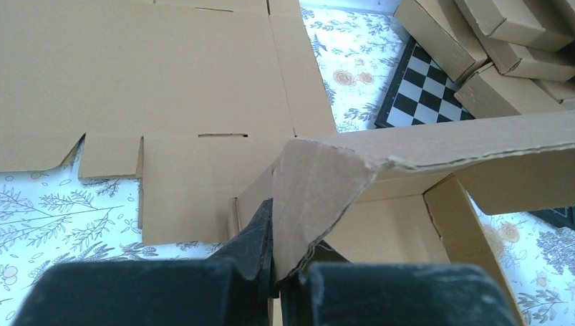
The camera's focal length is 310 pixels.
How far is pixel (44, 193) from me, looking through this camera (millimeters)?
Answer: 309
How far is pixel (552, 264) from me, looking through this camera (millimeters)?
Answer: 407
How far is pixel (54, 57) from me, looking through this camera (millimeters)?
Answer: 381
